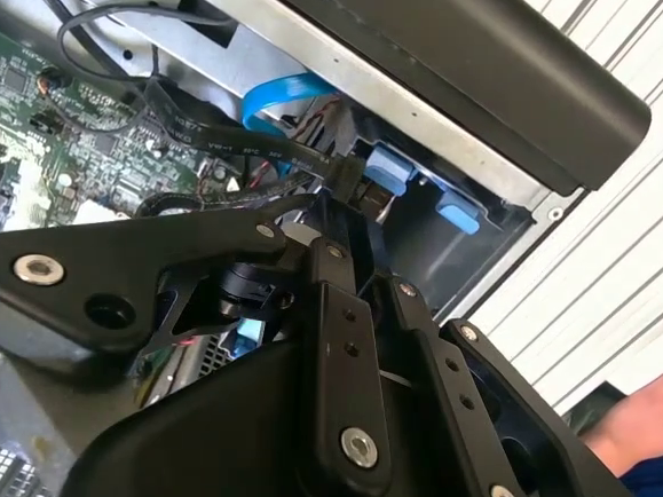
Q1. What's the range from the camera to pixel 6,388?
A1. 6 centimeters

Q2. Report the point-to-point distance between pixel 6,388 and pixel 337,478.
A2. 5 centimeters

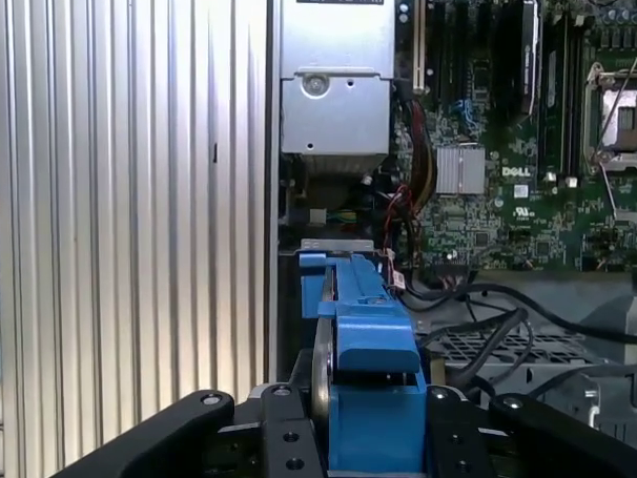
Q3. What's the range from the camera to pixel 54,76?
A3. 40 centimeters

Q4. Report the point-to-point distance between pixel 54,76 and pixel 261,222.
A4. 25 centimeters

